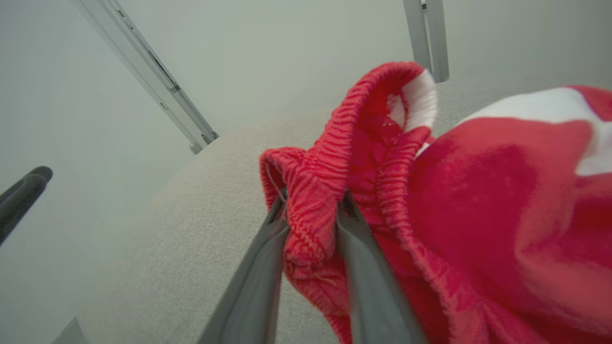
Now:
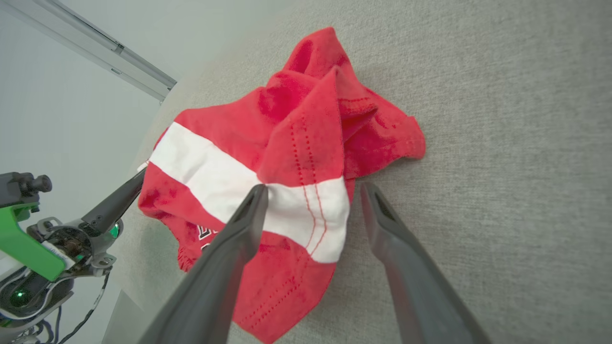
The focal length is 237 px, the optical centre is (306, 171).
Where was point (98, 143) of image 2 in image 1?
[116, 163]
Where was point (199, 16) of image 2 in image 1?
[262, 84]
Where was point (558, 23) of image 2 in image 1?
out of view
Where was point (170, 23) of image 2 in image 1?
[233, 82]
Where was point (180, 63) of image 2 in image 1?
[225, 117]
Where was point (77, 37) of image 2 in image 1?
[143, 68]
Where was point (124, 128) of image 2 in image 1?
[147, 157]
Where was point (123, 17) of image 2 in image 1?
[192, 66]
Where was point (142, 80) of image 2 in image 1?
[182, 121]
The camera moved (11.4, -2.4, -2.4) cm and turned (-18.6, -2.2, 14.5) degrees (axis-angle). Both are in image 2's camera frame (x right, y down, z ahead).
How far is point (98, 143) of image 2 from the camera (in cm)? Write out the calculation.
In image 1: (116, 163)
Lens distortion: too large to triangulate
Estimated depth ≈ 95.1 cm
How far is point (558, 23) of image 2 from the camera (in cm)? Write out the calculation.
In image 1: out of view, so can't triangulate
Estimated depth ≈ 11.7 cm
